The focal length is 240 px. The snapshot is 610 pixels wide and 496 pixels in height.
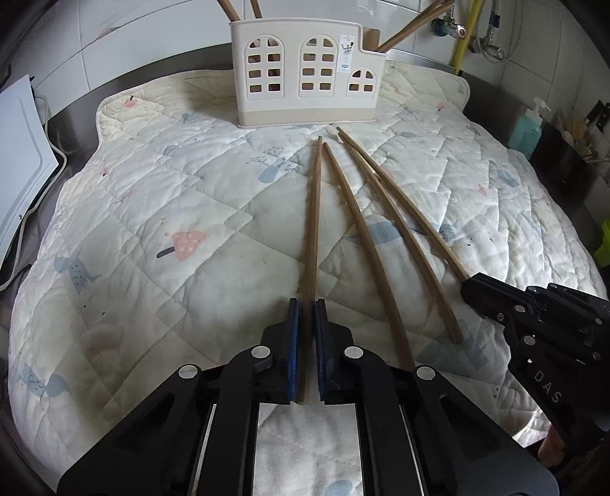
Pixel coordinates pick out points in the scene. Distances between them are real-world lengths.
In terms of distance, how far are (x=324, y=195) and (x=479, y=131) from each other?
43.1 centimetres

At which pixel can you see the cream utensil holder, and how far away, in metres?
(305,72), 0.218 metres

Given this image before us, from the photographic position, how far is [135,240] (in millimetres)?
149

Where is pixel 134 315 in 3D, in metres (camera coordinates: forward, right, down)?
(0.114, -0.109, 0.043)

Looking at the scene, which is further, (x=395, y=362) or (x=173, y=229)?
(x=173, y=229)

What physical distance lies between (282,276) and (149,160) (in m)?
0.226

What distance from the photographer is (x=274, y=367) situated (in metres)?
0.072

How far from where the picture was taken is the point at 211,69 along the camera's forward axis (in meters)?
0.284

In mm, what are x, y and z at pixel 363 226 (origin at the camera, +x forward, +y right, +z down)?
(159, 39, -14)

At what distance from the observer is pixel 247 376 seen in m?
0.063

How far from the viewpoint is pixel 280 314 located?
0.124 m

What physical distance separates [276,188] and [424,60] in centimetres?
44.6

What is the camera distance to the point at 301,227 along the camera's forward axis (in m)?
0.163

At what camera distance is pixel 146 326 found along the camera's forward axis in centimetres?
11.1

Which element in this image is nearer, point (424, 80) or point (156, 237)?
point (156, 237)

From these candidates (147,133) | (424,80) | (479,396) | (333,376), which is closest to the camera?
(333,376)

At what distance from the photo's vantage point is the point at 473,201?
0.631 ft

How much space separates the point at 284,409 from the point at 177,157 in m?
0.257

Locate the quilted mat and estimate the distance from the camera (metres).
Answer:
(152, 213), 0.166 metres
